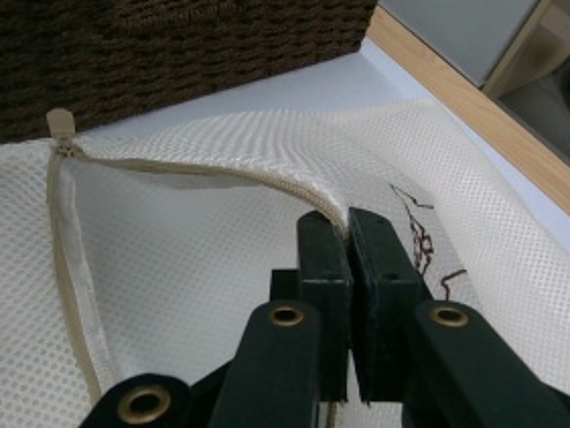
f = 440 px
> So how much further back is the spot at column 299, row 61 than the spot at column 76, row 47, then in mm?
Taking the spot at column 76, row 47 as the reference, the spot at column 299, row 61 is farther away by 122 millimetres.
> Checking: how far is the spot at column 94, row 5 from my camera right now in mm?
The spot at column 94, row 5 sits 234 millimetres from the camera.
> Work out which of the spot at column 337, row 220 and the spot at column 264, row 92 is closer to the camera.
Comparing how far the spot at column 337, row 220 and the spot at column 264, row 92 are from the camera, the nearer is the spot at column 337, row 220.
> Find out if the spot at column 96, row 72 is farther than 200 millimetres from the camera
Yes.
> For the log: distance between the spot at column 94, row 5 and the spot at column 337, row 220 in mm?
Going straight from the spot at column 94, row 5 to the spot at column 337, row 220 covers 202 millimetres.
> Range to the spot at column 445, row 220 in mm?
From the lens, the spot at column 445, row 220 is about 304 millimetres away.
